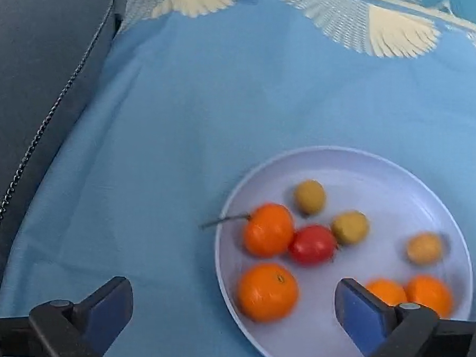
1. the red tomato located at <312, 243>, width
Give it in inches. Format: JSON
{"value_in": 1.3}
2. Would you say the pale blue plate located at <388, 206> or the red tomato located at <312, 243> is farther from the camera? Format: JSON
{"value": "pale blue plate"}
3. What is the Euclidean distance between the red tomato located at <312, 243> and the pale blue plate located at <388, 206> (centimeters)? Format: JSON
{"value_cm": 8.9}
